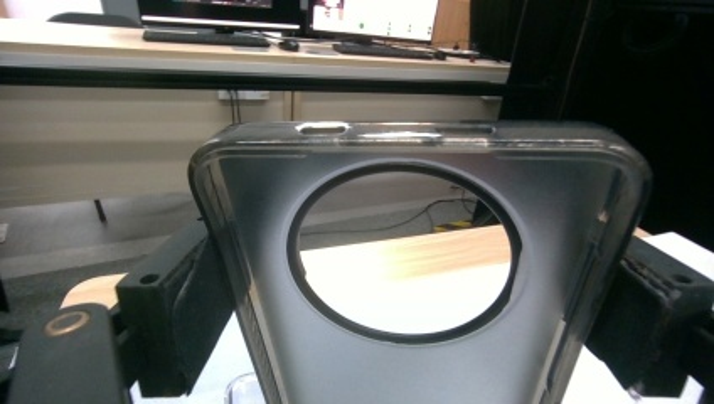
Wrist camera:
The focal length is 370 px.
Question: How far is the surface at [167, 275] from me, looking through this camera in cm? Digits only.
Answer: 6.3

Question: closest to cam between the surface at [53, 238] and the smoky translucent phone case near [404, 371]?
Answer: smoky translucent phone case near [404, 371]

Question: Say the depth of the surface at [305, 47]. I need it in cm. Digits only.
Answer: 147.3

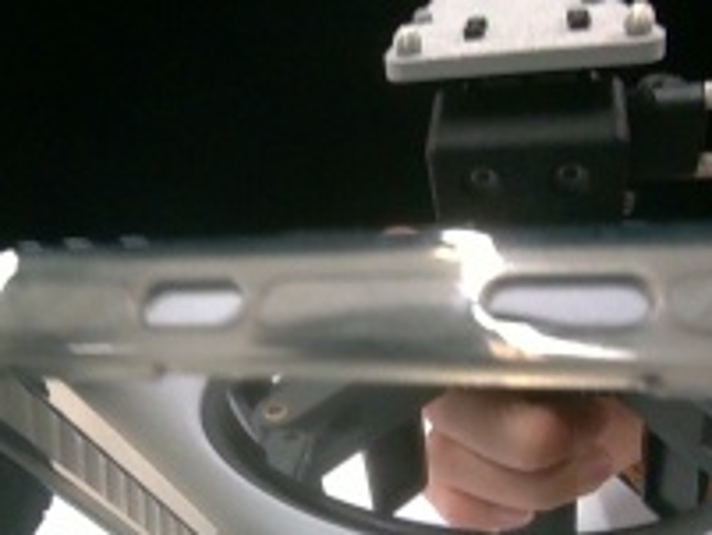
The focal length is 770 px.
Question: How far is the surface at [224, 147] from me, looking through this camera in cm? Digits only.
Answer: 126.1

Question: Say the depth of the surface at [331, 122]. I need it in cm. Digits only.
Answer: 121.6

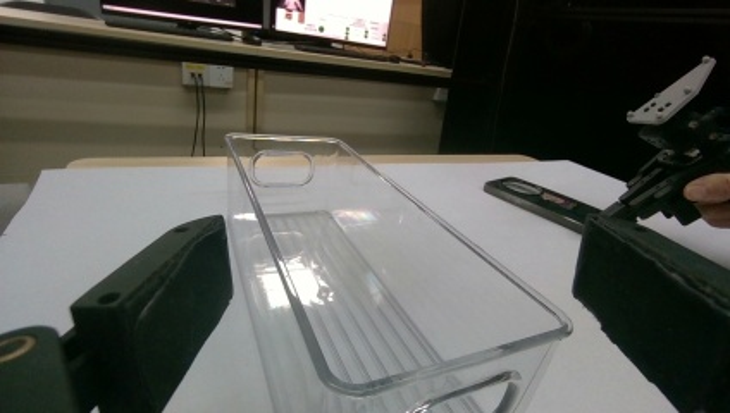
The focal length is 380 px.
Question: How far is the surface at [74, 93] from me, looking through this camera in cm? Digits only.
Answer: 117.6

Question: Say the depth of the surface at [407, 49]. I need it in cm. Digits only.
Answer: 227.4

